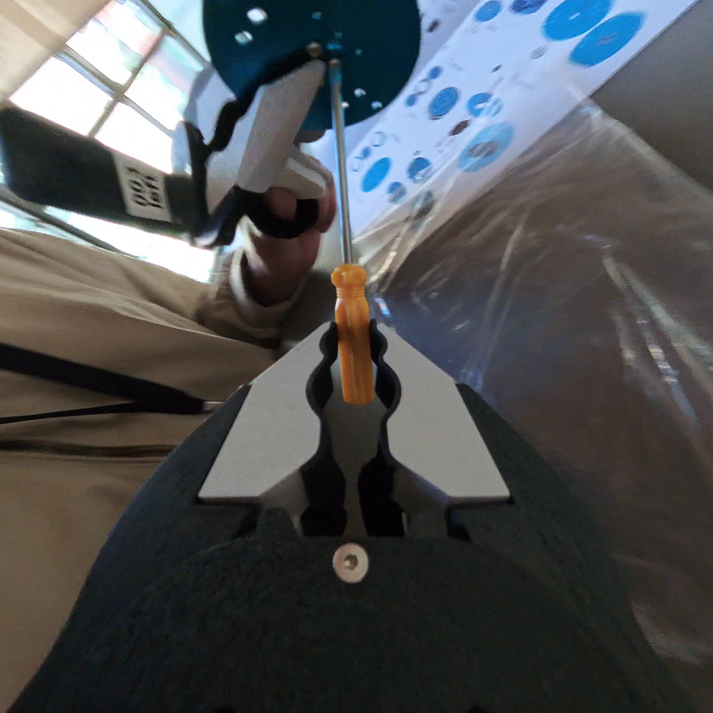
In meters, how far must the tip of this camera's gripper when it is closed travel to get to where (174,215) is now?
0.17

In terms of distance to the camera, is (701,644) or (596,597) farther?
(701,644)

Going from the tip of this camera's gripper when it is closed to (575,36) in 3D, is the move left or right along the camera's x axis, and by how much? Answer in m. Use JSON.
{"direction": "right", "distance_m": 0.147}

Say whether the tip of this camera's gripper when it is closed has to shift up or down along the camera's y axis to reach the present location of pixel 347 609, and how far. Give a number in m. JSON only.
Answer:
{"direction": "down", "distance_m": 0.053}

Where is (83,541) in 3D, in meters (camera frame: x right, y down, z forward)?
(-0.147, 0.100, 0.161)

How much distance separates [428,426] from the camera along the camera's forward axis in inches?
3.14

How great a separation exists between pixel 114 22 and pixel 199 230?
11.282 ft

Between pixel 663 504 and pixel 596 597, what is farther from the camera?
pixel 663 504

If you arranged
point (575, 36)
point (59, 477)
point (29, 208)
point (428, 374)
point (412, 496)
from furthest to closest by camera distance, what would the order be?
point (29, 208) > point (575, 36) > point (59, 477) > point (428, 374) > point (412, 496)

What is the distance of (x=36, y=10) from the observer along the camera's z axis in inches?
61.76

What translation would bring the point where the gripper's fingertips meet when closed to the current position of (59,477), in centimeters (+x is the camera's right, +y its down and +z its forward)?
(-16.8, 8.4, 1.8)

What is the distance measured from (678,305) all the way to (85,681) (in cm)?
19.2

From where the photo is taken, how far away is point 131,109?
2.06 m

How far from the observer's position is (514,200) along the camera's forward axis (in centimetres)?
18.8

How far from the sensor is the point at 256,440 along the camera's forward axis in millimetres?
76

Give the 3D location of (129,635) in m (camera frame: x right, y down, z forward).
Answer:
(-0.032, 0.039, 0.042)

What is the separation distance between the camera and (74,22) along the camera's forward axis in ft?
5.61

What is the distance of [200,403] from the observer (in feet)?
0.81

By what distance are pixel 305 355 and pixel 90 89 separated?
293.5 cm

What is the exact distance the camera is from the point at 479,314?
17.7cm

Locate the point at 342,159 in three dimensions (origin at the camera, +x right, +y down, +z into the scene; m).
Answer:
(-0.006, -0.088, 0.134)

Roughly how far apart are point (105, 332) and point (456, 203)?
28.5 centimetres

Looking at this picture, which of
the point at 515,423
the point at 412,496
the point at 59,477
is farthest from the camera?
the point at 59,477

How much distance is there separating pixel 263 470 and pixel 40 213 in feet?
7.11

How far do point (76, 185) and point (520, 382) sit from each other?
26.8 centimetres

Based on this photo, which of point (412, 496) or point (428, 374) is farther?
point (428, 374)

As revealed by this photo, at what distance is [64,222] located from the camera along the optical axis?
1.51 meters
